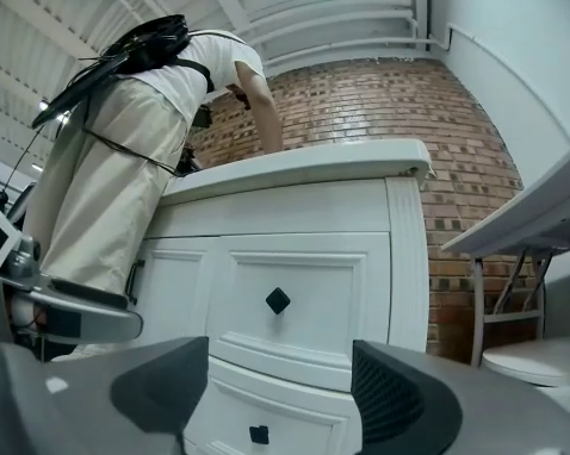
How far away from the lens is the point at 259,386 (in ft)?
0.66

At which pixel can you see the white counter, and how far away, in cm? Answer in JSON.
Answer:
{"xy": [298, 166], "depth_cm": 28.4}

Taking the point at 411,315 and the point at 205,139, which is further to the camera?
the point at 205,139

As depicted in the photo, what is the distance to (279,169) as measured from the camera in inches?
11.60

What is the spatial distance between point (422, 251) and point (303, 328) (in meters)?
0.19

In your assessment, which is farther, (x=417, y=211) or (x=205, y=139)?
(x=205, y=139)

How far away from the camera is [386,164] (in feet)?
0.80

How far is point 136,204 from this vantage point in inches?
12.82

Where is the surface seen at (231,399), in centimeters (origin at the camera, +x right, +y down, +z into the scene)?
(-8.5, 27.6, 20.5)

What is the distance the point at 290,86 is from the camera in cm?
131.3

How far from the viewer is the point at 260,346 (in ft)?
0.76

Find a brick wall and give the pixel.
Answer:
(404, 99)

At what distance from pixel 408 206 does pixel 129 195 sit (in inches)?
20.40

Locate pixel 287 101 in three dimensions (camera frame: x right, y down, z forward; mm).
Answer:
(29, -932, 1225)

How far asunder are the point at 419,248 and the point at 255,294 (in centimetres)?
24.7

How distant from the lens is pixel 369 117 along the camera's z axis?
35.79 inches

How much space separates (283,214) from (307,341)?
199mm

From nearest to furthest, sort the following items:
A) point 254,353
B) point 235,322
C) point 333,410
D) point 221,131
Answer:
point 333,410 < point 254,353 < point 235,322 < point 221,131

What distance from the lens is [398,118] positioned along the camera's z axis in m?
0.84
